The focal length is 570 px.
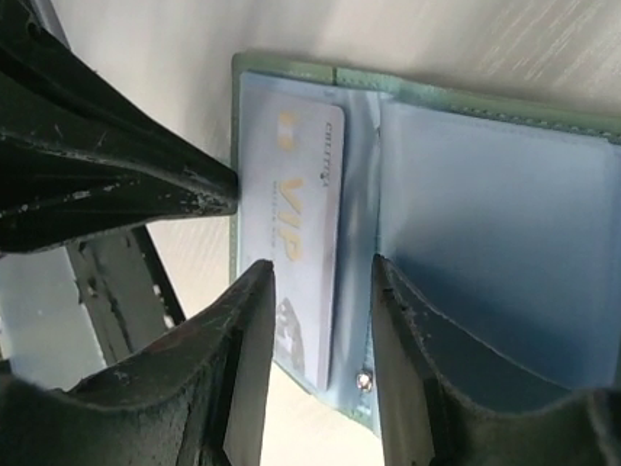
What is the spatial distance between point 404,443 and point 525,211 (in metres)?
0.053

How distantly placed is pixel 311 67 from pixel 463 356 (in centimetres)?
10.6

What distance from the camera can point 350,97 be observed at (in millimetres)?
149

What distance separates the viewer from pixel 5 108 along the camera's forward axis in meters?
0.145

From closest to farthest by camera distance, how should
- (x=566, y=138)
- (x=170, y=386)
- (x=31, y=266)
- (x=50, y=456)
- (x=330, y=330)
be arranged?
(x=50, y=456) → (x=170, y=386) → (x=566, y=138) → (x=330, y=330) → (x=31, y=266)

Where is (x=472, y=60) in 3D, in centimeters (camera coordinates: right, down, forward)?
(3.6, -3.8, 12.2)

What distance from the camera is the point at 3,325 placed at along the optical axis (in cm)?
75.3

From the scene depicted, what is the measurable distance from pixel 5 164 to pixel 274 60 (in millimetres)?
89

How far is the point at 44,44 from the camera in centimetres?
15.9

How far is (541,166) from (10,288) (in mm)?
669

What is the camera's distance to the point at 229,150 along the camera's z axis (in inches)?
8.48

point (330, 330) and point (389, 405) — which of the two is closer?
point (389, 405)

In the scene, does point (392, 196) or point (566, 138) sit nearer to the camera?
point (566, 138)

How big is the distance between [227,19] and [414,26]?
0.092m

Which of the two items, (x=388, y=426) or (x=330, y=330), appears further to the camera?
(x=330, y=330)

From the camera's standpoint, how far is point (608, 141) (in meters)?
0.099

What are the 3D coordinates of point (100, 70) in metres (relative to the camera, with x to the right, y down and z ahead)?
(-0.118, -0.092, 0.321)

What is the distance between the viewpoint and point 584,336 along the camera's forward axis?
10.7 centimetres

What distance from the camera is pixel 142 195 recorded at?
192 millimetres

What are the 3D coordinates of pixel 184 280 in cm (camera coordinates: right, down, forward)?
(-5.9, 2.2, 27.5)

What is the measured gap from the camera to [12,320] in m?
0.680

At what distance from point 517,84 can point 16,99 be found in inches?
4.89

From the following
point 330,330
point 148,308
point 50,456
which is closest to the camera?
point 50,456
